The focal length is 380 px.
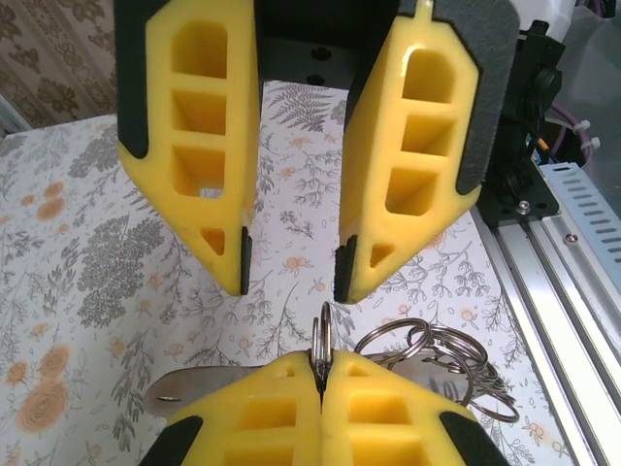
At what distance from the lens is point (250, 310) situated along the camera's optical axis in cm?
37.1

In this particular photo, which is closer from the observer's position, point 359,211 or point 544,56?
point 359,211

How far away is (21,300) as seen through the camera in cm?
42.9

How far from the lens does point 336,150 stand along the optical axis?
1.602 ft

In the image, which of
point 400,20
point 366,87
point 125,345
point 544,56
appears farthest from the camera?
point 125,345

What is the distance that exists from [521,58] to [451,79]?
28.8cm

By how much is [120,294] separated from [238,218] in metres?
0.39

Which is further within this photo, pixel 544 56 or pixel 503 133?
pixel 503 133

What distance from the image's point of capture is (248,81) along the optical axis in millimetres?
76

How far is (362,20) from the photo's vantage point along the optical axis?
0.338 ft

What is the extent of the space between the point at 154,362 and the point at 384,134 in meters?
0.35

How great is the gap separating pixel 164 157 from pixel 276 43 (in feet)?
0.19

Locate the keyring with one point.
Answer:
(325,337)

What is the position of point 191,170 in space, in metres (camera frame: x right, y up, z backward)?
(-0.028, 0.015, -0.087)

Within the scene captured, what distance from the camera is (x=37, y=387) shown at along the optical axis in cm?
36.0

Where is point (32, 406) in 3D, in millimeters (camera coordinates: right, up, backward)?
(-262, -161, -349)

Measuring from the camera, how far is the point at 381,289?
35.9 centimetres

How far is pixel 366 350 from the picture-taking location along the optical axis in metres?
0.33
